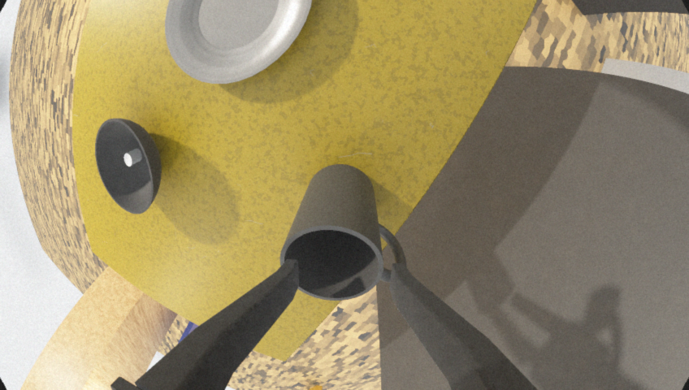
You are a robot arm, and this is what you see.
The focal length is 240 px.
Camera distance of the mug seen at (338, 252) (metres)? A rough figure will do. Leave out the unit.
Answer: 0.21
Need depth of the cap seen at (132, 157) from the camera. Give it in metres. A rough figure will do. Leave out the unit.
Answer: 0.21
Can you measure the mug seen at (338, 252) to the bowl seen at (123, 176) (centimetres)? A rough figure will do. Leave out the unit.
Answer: 30
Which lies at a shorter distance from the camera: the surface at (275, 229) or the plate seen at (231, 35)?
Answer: plate seen at (231, 35)
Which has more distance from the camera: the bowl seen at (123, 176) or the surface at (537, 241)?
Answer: surface at (537, 241)
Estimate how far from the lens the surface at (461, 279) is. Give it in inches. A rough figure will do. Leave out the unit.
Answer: 18
